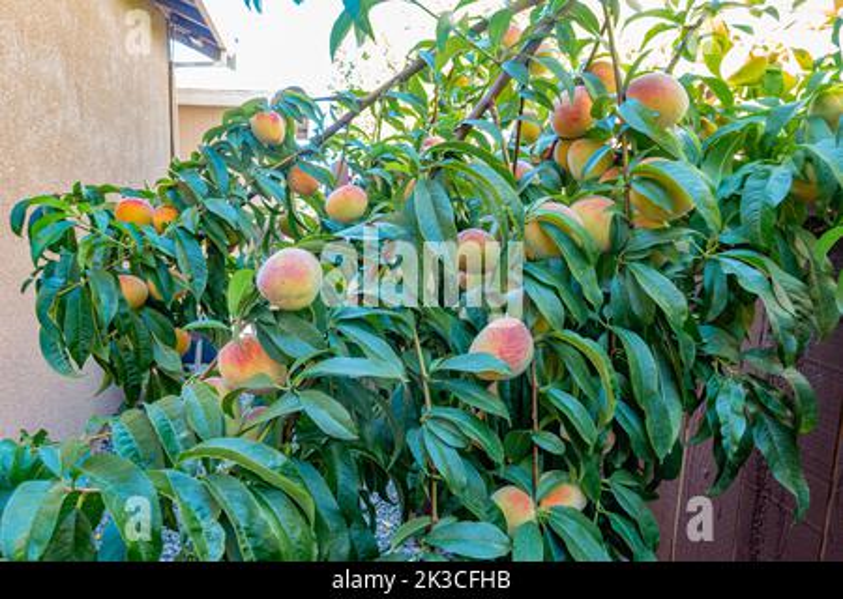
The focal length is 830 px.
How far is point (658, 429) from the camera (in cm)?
94.2
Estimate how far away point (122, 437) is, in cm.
77.2
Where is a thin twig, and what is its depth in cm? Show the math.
Location: (429, 409)
Edges: (416, 330), (435, 523)
Apparent span = √((435 − 416)² + (523 − 330)²) = 194 px
True span ≈ 21.7 cm
Distance from the camera = focal length × true span ÷ apparent span = 830 × 21.7 ÷ 194 = 92.8 cm
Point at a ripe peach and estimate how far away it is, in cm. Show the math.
Location: (250, 365)
Edges: (220, 352), (283, 380)
Apparent span = √((283 − 220)² + (380 − 352)²) = 69 px
True span ≈ 7.7 cm
Distance from the camera = focal length × true span ÷ apparent span = 830 × 7.7 ÷ 69 = 92.6 cm
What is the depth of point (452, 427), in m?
0.893
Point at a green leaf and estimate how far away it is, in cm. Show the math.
Location: (255, 465)
Edges: (199, 444), (311, 498)
Apparent span = √((311 − 199)² + (498 − 444)²) = 124 px
True span ≈ 11.0 cm
Distance from the camera = focal length × true span ÷ apparent span = 830 × 11.0 ÷ 124 = 73.6 cm
